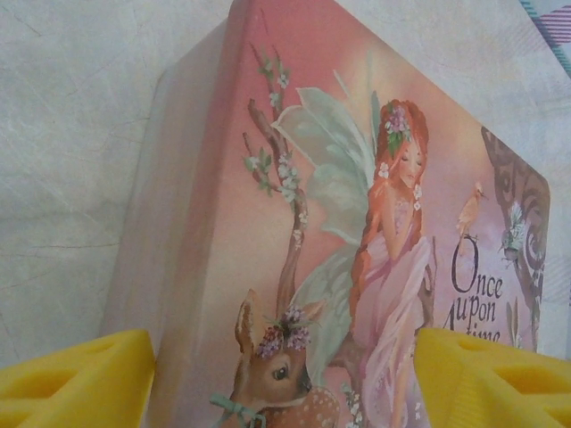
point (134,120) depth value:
6.1 inches
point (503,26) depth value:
15.5 inches
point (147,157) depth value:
5.8 inches
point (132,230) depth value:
5.6 inches
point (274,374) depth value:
3.8 inches
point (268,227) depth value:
3.8 inches
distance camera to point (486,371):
2.6 inches
